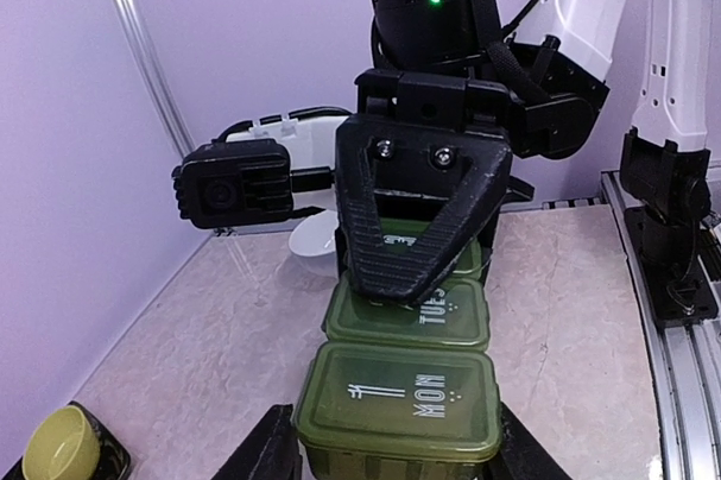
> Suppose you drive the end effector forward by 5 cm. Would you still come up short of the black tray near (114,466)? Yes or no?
Yes
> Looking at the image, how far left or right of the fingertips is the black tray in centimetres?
Left: 29.0 cm
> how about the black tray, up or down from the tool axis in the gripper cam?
Down
